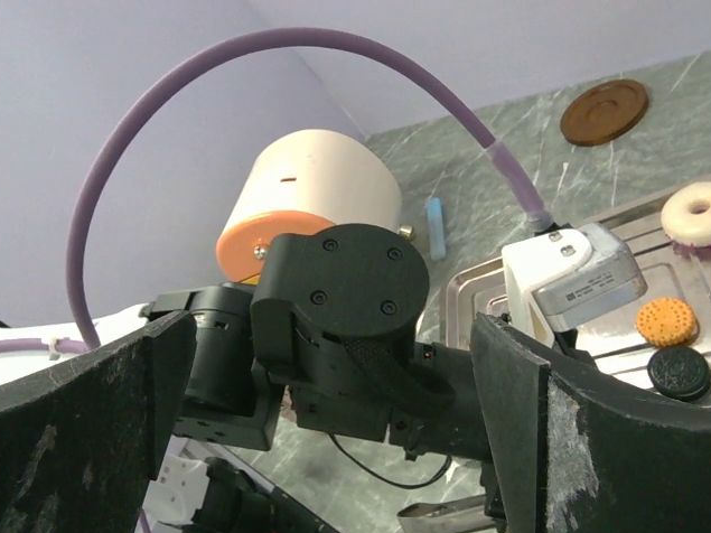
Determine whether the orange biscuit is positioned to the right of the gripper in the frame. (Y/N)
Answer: Y
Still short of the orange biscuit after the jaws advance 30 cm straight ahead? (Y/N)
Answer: N
